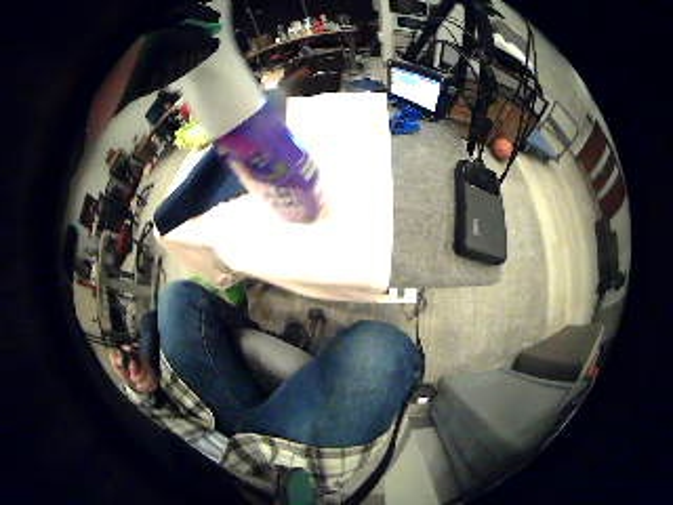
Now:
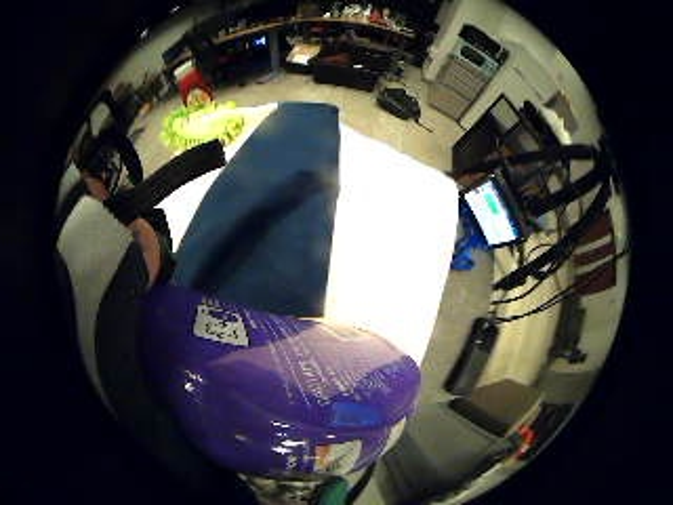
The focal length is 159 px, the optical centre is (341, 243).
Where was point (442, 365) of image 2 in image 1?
[437, 217]
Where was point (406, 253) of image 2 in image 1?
[343, 129]
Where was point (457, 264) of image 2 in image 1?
[401, 124]
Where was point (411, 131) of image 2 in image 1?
hidden
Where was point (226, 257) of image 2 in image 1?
[214, 168]
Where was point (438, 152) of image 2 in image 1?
hidden
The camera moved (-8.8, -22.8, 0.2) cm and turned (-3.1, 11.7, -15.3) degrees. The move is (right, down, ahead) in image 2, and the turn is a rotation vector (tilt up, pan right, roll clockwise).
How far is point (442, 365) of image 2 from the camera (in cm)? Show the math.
In image 1: (437, 217)
Lens distortion: too large to triangulate
Depth ≈ 19.9 cm
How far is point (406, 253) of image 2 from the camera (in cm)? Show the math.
In image 1: (343, 129)
Lens distortion: too large to triangulate
Depth ≈ 22.9 cm
